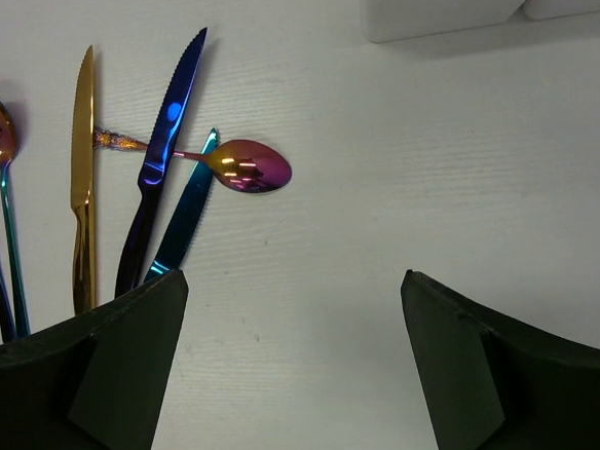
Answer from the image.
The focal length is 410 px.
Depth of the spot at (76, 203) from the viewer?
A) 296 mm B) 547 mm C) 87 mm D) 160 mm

A

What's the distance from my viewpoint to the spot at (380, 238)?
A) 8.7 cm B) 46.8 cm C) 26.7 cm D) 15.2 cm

C

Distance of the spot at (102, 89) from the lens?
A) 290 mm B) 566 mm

A

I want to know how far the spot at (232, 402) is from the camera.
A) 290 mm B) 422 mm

A

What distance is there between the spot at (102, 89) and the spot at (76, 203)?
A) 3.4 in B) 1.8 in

A

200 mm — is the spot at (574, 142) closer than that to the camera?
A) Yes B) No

B

